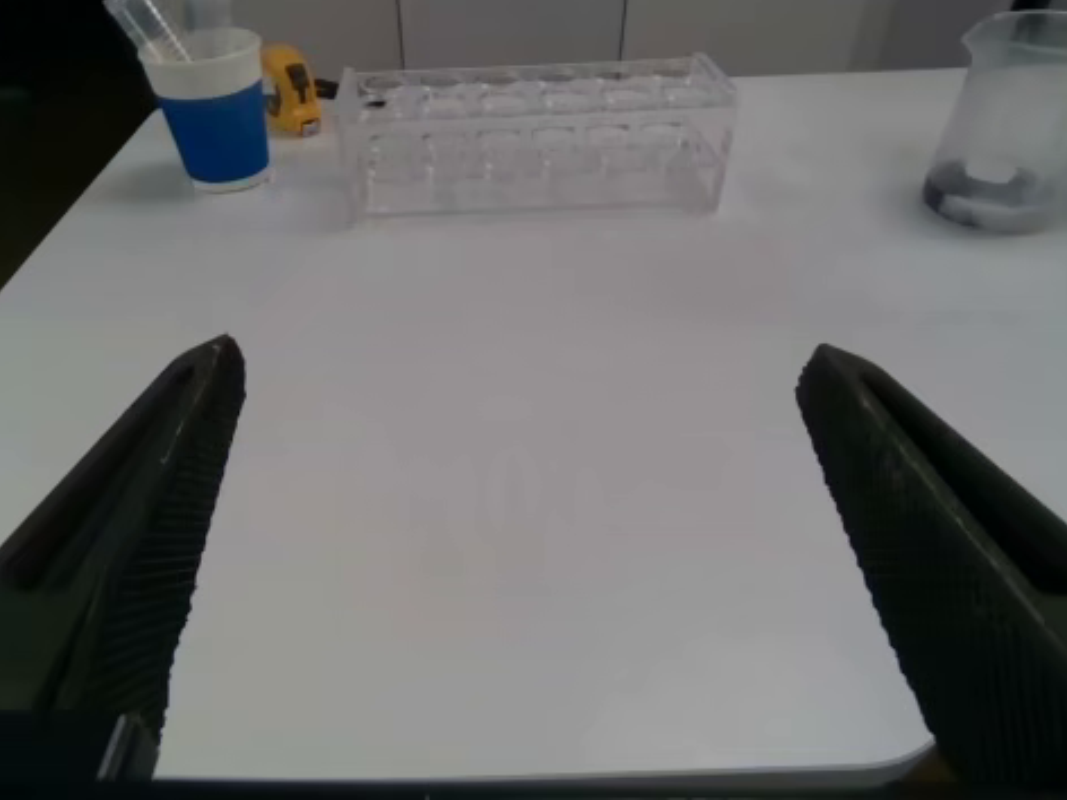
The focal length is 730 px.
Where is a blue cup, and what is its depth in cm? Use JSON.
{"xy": [206, 89], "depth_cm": 46.2}
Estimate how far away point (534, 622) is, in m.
0.25
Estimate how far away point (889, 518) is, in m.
0.09
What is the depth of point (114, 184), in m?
0.53
